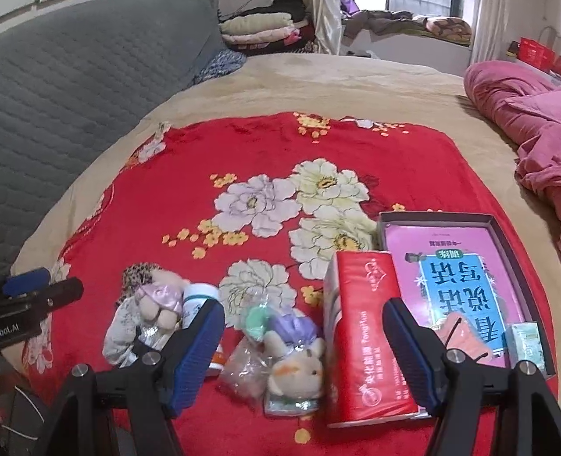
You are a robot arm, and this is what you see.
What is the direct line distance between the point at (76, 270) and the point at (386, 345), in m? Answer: 0.51 m.
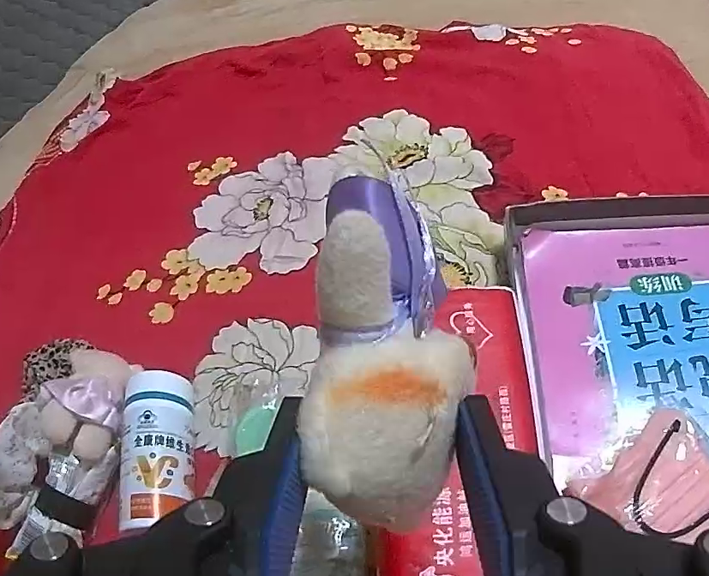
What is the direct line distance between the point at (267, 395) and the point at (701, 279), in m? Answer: 0.33 m.
